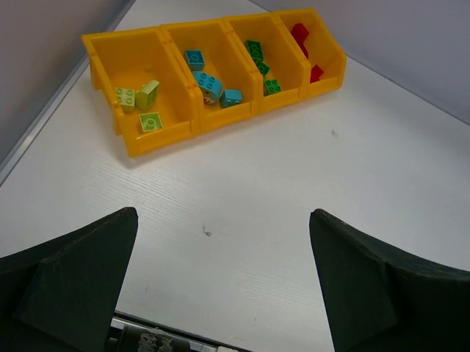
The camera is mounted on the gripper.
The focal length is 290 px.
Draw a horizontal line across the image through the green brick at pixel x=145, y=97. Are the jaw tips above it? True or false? False.
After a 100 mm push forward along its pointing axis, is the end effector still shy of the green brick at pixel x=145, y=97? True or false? True
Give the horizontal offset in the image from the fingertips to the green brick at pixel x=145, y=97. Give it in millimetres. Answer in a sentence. Seen from the wrist camera, the green brick at pixel x=145, y=97 is offset from the fingertips by 131 mm to the left.
